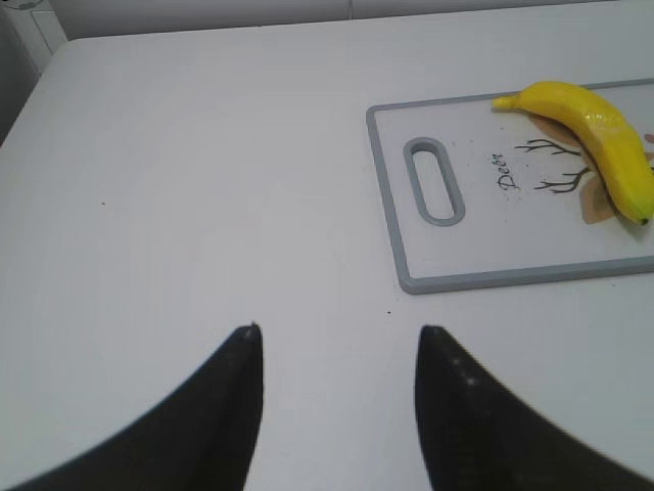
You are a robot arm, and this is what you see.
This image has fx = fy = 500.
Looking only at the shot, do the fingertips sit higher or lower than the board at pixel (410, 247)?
Lower.
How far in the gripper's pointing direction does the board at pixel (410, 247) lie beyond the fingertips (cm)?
Approx. 27.9 centimetres.
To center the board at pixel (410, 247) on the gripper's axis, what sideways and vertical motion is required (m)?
Right by 0.062 metres, down by 0.083 metres.
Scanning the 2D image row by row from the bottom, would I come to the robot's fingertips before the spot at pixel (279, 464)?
No.
